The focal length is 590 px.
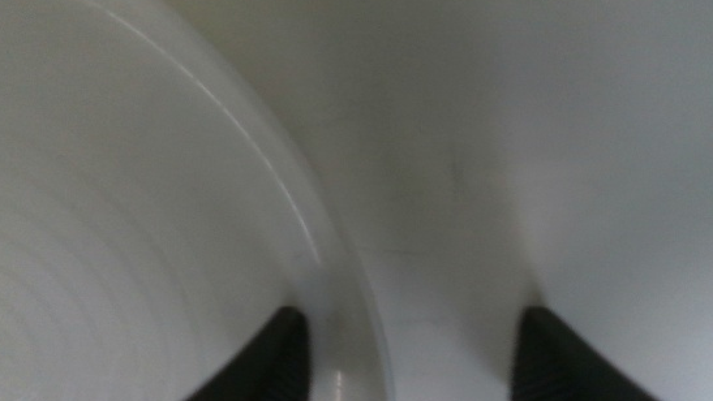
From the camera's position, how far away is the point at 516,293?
0.398 feet

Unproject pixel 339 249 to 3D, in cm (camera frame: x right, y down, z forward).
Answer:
(-0.4, 1.0, 12.4)

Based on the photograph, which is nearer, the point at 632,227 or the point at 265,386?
the point at 265,386

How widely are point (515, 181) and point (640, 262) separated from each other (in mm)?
30

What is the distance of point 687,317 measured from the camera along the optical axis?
118 millimetres

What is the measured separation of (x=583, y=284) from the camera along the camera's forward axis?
119 mm

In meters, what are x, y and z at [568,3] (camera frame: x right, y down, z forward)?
(0.037, -0.034, 0.101)

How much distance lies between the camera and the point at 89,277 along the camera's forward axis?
0.13 metres

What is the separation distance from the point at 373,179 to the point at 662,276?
61 mm

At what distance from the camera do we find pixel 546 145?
0.11 meters

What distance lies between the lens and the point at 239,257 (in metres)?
0.12

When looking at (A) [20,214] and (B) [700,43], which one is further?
(A) [20,214]

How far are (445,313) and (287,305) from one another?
3.4 centimetres

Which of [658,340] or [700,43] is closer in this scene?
[700,43]

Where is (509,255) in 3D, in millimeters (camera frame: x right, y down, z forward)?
(31, 11, 119)

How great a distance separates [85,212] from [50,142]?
1.5 cm

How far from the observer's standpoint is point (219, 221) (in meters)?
0.12

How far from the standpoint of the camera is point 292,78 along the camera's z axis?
0.11m

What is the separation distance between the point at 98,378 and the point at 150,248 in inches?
1.42

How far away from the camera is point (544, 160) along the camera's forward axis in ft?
0.36

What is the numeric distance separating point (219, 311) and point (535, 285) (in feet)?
0.22
